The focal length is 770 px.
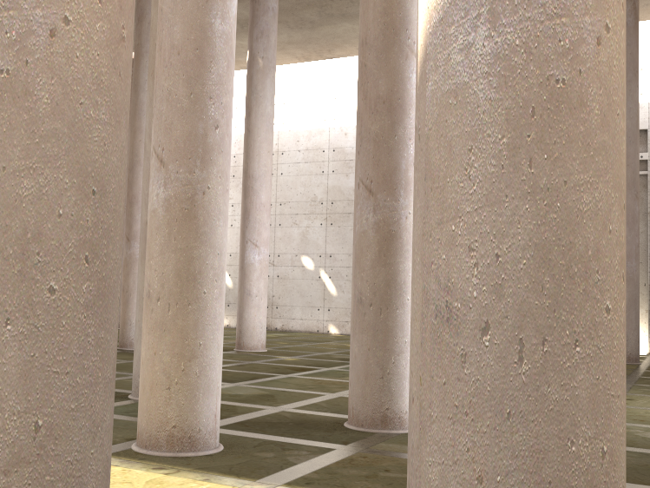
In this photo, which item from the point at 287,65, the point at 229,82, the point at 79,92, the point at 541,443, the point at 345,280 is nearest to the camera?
the point at 541,443

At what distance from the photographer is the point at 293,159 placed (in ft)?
103

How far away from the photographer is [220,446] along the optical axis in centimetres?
749

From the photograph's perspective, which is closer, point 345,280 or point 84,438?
point 84,438

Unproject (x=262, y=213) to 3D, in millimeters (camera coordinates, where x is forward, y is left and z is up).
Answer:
(20275, 1654, 816)

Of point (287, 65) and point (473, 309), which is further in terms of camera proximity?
point (287, 65)

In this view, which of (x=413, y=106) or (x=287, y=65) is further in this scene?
(x=287, y=65)

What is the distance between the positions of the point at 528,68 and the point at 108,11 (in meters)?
1.61

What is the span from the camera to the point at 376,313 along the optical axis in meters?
8.91

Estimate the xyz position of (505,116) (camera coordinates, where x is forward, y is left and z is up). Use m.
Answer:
(2.71, -0.63, 0.44)

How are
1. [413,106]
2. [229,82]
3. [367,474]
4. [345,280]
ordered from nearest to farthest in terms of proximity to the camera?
[367,474] → [229,82] → [413,106] → [345,280]

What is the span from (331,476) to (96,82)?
458cm

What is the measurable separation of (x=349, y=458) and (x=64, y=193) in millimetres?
5157

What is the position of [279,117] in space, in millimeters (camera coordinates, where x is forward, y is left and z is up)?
(31888, 1917, 5256)

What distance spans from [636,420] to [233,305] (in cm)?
2308

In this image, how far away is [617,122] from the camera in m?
2.82

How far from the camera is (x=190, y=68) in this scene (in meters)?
7.35

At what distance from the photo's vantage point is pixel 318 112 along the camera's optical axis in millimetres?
31124

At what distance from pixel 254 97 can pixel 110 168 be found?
17.8 m

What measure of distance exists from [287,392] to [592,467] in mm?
9647

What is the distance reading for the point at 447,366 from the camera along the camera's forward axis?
2762 millimetres

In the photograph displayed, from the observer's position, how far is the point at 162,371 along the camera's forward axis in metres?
7.17

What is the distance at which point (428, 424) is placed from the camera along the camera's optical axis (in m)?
2.82
